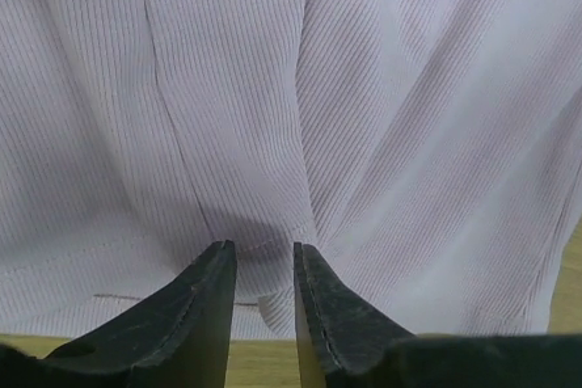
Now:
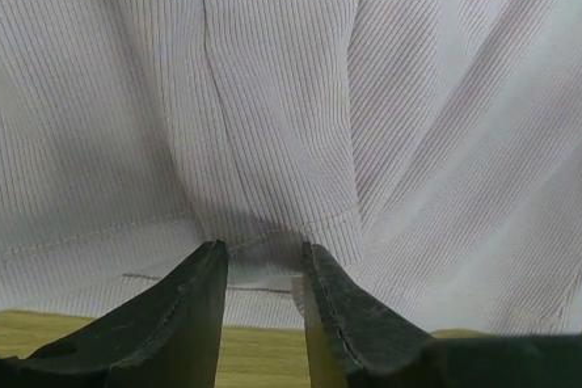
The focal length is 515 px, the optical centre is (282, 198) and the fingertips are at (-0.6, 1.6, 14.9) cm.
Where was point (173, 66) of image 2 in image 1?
[129, 99]
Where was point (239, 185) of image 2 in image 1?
[197, 207]
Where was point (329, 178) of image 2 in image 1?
[284, 197]
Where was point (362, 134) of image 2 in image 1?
[314, 153]
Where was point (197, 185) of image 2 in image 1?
[156, 208]
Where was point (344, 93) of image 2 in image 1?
[293, 116]
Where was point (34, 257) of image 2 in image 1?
[6, 282]
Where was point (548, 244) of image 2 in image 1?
[508, 247]
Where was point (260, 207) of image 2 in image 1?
[218, 226]
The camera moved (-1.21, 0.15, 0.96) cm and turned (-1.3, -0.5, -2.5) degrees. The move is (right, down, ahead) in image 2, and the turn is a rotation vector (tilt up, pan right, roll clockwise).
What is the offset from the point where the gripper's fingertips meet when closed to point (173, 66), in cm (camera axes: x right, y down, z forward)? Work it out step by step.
In image 1: (129, 99)
Lens distortion: small
Corrected for the turn = (129, 99) rotated by (1.3, 0.5, 2.5) degrees = (138, 81)
Shift in x = 138 - 173 = -35 px
Pixels from centre = 138 - 282 = -144 px
Depth = (focal length × move right - pixels from centre × move ahead) / shift = (515 × (-1.21) - (-144) × 0.96) / (-35) = (-623.15 - (-138.24)) / (-35) = -484.91 / (-35) = 13.9 cm
Right of the camera = (x - centre x) × depth / focal length = (173 - 282) × 13.9 / 515 = -2.9 cm
Down from the camera = (y - centre y) × depth / focal length = (66 - 198) × 13.9 / 515 = -3.6 cm
From the fingertips = (right, down, depth) - fingertips = (-2.9, -3.6, 13.9) - (-0.6, 1.6, 14.9) = (-2.3, -5.2, -1.0) cm
Is that point where the fingertips would close? no
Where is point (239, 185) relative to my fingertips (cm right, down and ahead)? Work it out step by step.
In image 1: (197, 207)
Lens distortion: small
Corrected for the turn = (197, 207) rotated by (1.3, 0.5, 2.5) degrees = (202, 192)
Shift in x = 202 - 239 = -37 px
Pixels from centre = 202 - 282 = -80 px
Depth = (focal length × move right - pixels from centre × move ahead) / shift = (515 × (-1.21) - (-80) × 0.96) / (-37) = (-623.15 - (-76.8)) / (-37) = -546.35 / (-37) = 14.8 cm
Right of the camera = (x - centre x) × depth / focal length = (239 - 282) × 14.8 / 515 = -1.2 cm
Down from the camera = (y - centre y) × depth / focal length = (185 - 198) × 14.8 / 515 = -0.4 cm
From the fingertips = (right, down, depth) - fingertips = (-1.2, -0.4, 14.8) - (-0.6, 1.6, 14.9) = (-0.6, -2.0, -0.1) cm
Is that point where the fingertips would close? maybe
